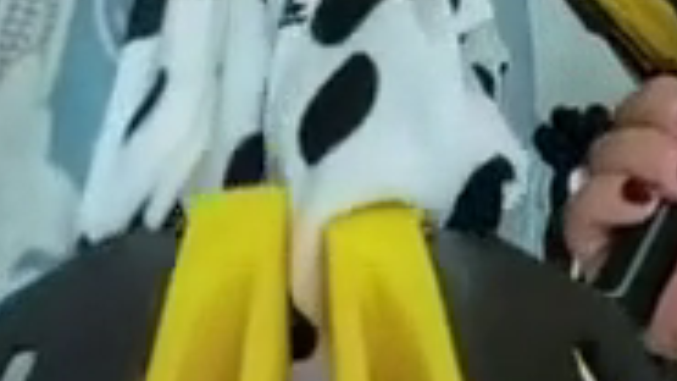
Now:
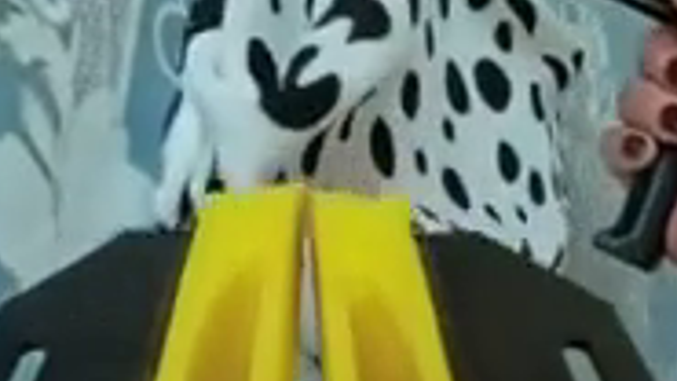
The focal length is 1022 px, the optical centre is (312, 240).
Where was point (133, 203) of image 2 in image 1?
[52, 215]
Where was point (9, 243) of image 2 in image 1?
out of view
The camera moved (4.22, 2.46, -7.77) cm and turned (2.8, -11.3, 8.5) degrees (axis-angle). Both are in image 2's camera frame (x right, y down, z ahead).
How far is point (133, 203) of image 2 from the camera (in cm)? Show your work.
Match in image 1: (52, 215)
Lens distortion: small
Corrected for the turn = (52, 215) rotated by (-2.8, 11.3, -8.5) degrees = (261, 288)
Parallax in x = 261 − 133 = 128 px
Pixels from centre = 261 − 312 = -51 px
Depth = (focal length × move right − pixels from centre × move ahead) ÷ parallax = (1022 × 4.22 − (-51) × (-7.77)) ÷ 128 = (4312.84 − 396.27) ÷ 128 = 3916.57 ÷ 128 = 30.6 cm
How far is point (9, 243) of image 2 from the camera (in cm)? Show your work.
Match in image 1: out of view, so can't triangulate
Depth by eye ≈ 26.0 cm
